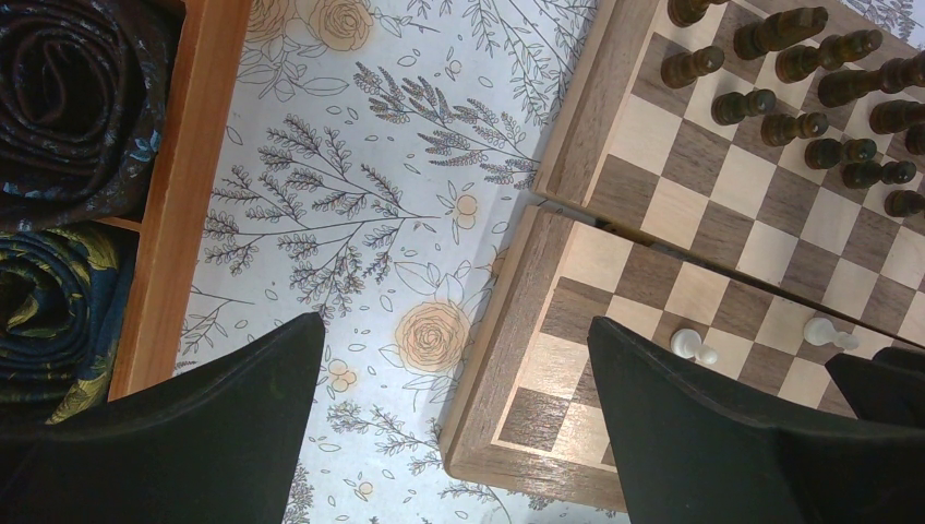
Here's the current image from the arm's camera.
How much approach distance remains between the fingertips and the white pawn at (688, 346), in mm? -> Still 43 millimetres.
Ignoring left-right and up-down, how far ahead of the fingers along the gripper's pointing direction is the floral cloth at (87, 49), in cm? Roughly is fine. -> 9 centimetres or so.
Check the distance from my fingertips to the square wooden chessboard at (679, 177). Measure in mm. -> The fingertips are 150 millimetres from the square wooden chessboard at (679, 177).
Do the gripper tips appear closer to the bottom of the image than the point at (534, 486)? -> No.
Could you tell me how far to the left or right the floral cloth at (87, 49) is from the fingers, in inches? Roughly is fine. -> Something like 5 inches left.
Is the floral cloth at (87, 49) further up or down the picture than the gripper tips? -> In the picture, the floral cloth at (87, 49) appears further up.
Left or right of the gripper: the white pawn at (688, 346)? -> Looks like right.
